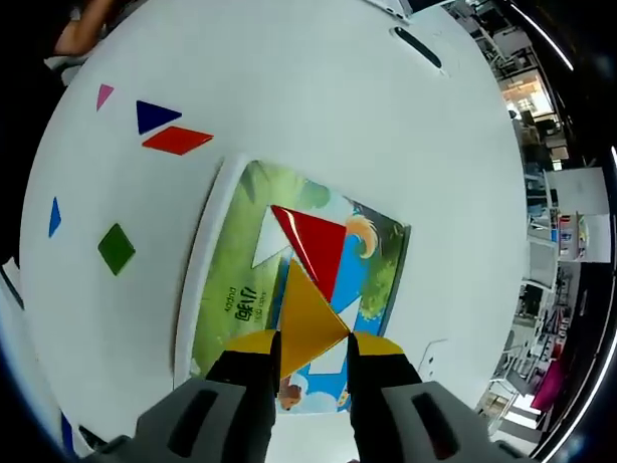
I want to know how far the point at (485,157) is from the camera.
Answer: about 31.5 cm
Is the point at (160,292) at less than 25 cm from the camera? Write 1 for yes and 0 for no.
Answer: 1
the depth at the point at (154,104)?
Answer: about 12.8 cm
Compute the depth of the point at (300,332) in camera coordinates.
Answer: about 11.4 cm
Distance of the point at (210,130) from the lens?
Answer: about 14.8 cm
How far back from the lens is the point at (222,289)?
Answer: about 13.0 cm
